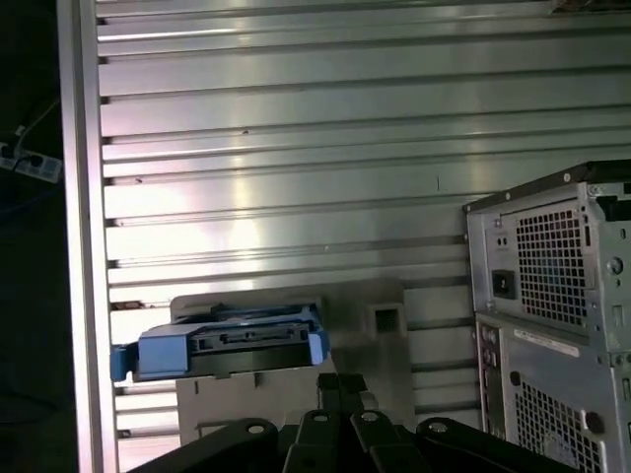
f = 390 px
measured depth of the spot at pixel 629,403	20.1 centimeters.
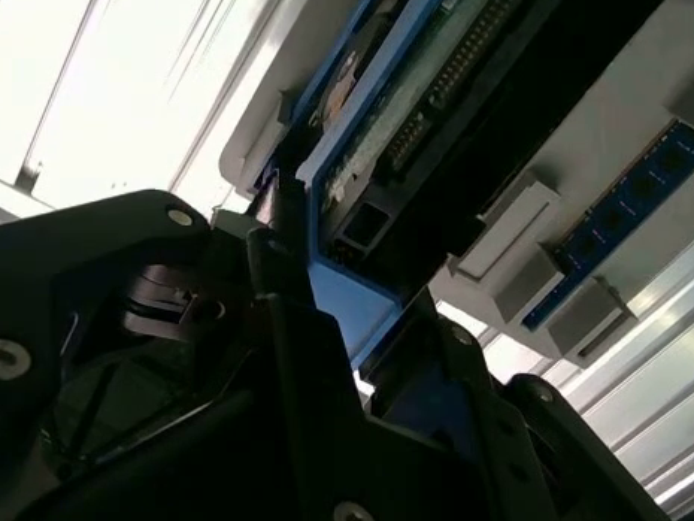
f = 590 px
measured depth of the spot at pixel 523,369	33.6 centimeters.
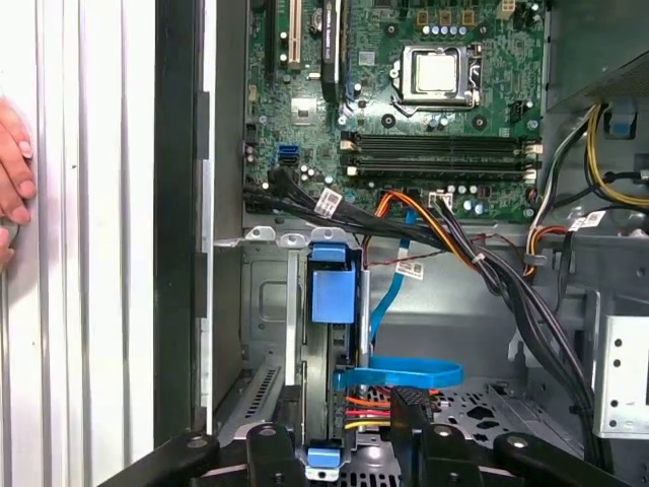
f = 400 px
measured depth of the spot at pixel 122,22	36.2 centimeters.
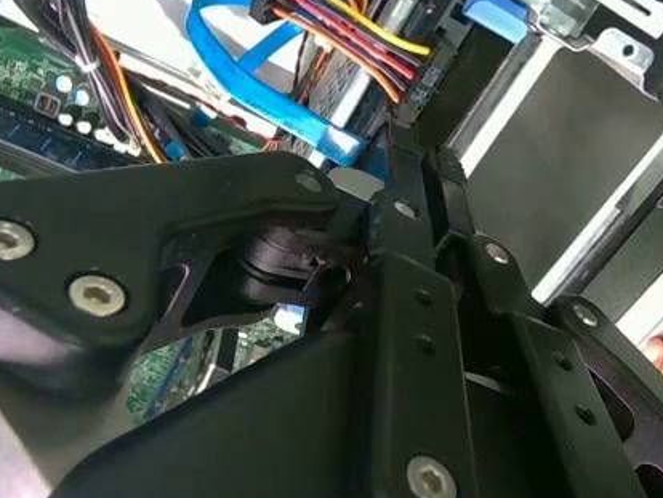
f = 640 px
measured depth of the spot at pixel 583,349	11.6 centimeters.
